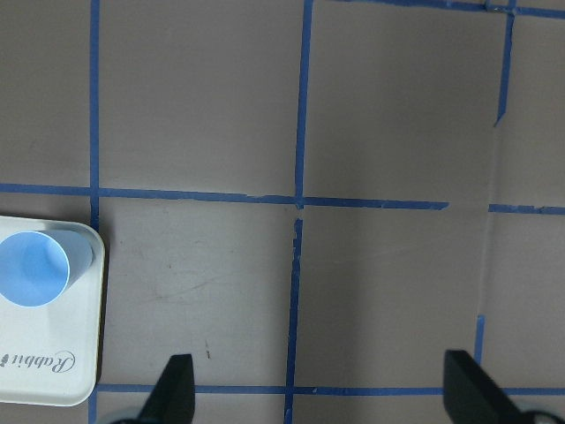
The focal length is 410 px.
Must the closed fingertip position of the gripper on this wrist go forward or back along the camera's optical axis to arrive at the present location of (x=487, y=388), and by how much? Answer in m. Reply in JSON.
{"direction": "back", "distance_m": 0.042}

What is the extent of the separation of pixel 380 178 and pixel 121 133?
31.1cm

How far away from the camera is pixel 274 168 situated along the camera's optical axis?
0.489m

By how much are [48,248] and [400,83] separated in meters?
0.456

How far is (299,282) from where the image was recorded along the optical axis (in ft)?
1.653

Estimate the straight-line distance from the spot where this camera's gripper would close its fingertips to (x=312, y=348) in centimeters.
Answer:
37.0

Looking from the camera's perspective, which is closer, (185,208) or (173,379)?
(173,379)

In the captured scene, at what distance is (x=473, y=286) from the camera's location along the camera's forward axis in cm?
51.9

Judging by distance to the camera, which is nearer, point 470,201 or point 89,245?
point 89,245

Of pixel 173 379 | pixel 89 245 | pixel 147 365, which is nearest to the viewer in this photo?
pixel 173 379

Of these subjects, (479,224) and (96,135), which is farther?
(479,224)

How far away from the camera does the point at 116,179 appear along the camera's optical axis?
0.478m

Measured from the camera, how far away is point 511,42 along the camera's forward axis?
0.493 m

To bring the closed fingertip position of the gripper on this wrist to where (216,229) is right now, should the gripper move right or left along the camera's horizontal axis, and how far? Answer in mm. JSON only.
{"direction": "left", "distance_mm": 94}

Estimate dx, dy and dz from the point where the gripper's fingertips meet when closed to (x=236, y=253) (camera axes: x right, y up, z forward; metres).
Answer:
(-0.071, 0.010, 0.335)

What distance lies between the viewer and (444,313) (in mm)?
520

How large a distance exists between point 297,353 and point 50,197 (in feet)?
1.143

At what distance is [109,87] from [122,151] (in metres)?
0.074

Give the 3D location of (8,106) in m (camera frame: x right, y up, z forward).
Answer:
(-0.314, 0.122, 0.463)

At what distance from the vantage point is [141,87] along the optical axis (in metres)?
0.470

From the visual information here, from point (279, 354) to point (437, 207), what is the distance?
268 millimetres

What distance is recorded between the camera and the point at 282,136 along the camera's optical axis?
486mm

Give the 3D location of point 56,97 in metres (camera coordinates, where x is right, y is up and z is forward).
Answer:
(-0.260, 0.132, 0.465)

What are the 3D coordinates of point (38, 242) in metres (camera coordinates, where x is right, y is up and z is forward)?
(-0.276, -0.032, 0.458)

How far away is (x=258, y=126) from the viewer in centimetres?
48.3

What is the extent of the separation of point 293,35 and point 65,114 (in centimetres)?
27.7

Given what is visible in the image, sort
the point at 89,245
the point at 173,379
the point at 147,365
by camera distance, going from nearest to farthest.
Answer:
the point at 173,379 → the point at 89,245 → the point at 147,365
